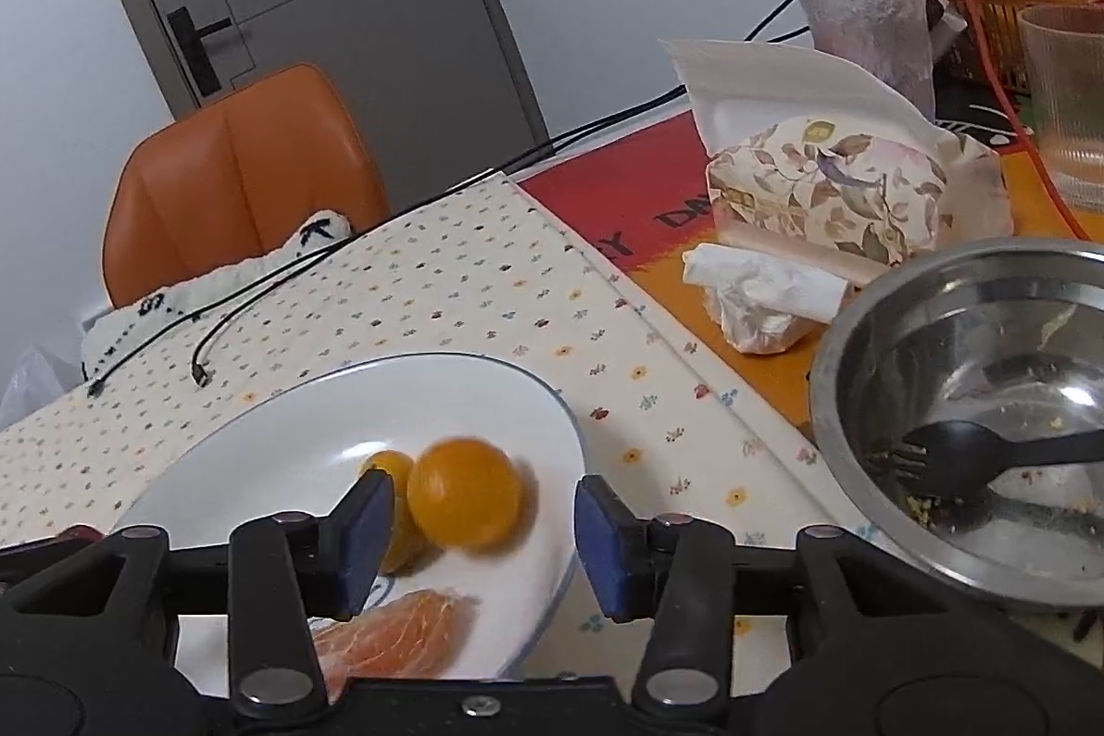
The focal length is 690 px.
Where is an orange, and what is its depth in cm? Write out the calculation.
Position in the image: (463, 489)
Endpoints: (465, 438), (465, 548)
Size in the image = 548 - 438 = 110 px
Actual size ≈ 3.6 cm
Distance from the camera = focal length × actual size / size in the image = 690 × 3.6 / 110 = 22.6 cm
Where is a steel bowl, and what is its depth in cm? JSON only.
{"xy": [1029, 339], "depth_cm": 17.5}
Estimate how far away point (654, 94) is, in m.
1.212
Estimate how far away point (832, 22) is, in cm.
31.0
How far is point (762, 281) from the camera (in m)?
0.259
